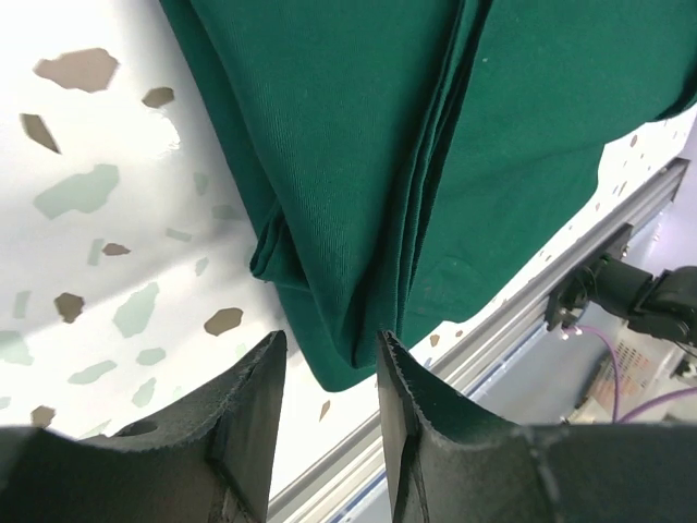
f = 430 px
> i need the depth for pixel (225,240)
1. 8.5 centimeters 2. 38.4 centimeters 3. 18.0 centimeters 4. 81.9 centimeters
3
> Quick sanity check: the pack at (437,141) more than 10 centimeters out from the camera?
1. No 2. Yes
2
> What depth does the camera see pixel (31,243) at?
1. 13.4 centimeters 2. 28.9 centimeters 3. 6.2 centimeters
1
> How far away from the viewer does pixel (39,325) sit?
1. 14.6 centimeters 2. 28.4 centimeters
1
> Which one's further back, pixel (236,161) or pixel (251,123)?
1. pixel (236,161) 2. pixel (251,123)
1
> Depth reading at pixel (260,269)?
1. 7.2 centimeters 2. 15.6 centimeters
2
